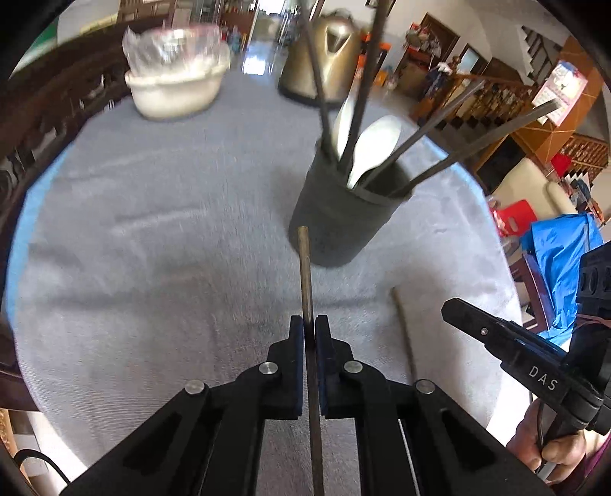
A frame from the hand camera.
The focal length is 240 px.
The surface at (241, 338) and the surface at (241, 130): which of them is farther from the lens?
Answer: The surface at (241, 130)
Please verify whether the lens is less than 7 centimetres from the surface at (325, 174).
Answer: Nope
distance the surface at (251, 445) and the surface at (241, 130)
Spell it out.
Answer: Thirty-six centimetres
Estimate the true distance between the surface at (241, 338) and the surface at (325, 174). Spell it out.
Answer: Fourteen centimetres
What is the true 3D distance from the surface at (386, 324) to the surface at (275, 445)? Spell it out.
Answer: Fifteen centimetres
